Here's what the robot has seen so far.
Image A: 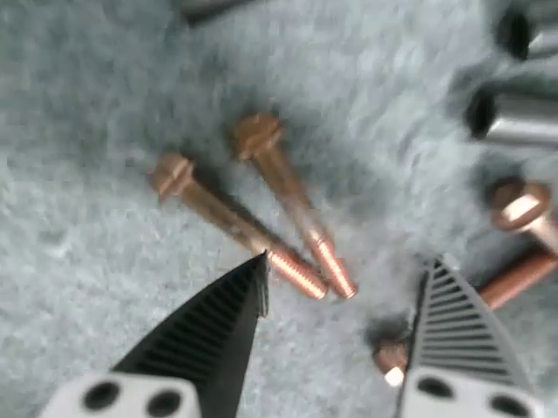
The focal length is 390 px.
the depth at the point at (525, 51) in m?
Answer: 0.116
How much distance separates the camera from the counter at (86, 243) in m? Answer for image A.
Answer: 0.144
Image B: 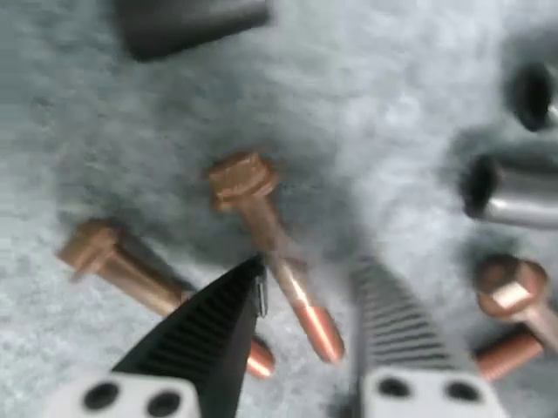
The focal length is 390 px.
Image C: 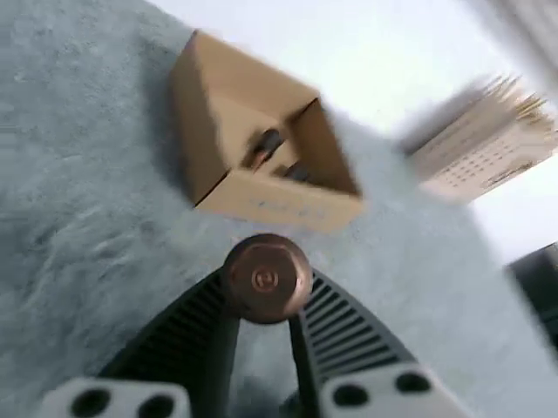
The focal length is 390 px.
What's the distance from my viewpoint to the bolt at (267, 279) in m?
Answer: 0.101
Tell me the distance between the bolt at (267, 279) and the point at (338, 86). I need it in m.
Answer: 0.490
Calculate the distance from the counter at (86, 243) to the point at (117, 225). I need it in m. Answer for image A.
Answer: 0.014
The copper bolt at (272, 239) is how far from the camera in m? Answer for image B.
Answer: 0.114
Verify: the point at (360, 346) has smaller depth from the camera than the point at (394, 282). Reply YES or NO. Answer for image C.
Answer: YES
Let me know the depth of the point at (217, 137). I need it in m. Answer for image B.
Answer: 0.103
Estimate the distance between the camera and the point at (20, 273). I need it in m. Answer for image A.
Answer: 0.146
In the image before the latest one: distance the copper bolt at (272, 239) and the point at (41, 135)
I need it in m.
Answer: 0.067
